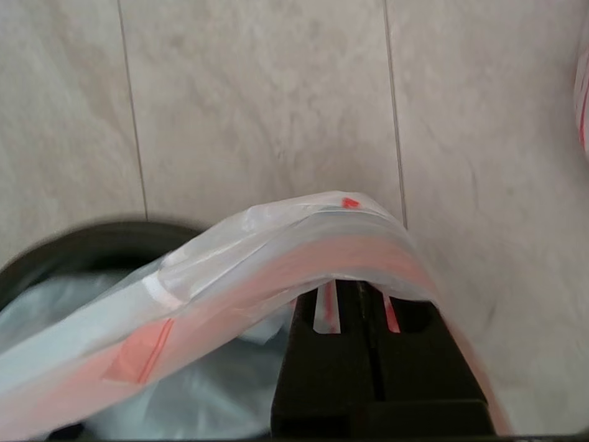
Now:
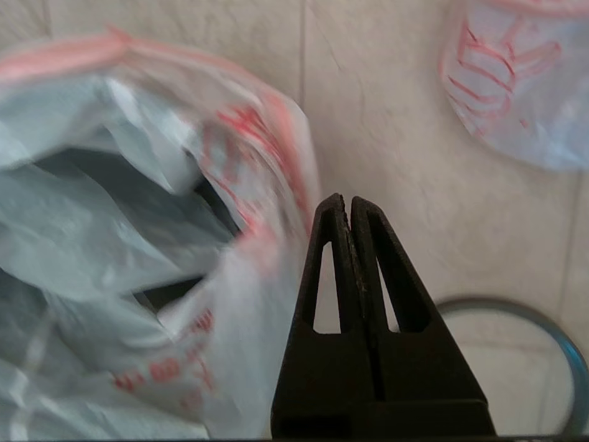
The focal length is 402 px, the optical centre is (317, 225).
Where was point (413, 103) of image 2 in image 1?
[539, 177]
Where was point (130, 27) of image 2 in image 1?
[213, 137]
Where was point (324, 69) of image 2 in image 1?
[425, 152]
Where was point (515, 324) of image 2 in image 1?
out of view
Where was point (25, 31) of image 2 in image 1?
[118, 154]
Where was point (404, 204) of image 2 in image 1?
[543, 297]
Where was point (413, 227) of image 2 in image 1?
[558, 324]
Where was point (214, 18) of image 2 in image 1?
[298, 116]
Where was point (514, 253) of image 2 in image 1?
out of view
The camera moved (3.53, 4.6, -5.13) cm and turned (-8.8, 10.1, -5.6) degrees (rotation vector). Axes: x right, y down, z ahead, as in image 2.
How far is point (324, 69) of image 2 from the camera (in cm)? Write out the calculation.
Same point in image 1: (425, 152)
Lens distortion: small
Without the rotation = (425, 152) rotated by (8.8, -10.1, 5.6) degrees = (364, 97)
Shift in x = 364 − 324 = 40 px
Pixels from centre = 364 − 317 = 47 px
Depth = (focal length × move right − pixels from centre × move ahead) / shift = (402 × 3.53 − 47 × (-5.13)) / 40 = (1419.06 − (-241.11)) / 40 = 1660.17 / 40 = 41.5 cm
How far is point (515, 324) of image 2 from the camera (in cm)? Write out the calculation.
Same point in image 1: out of view, so can't triangulate
Depth ≈ 45.9 cm
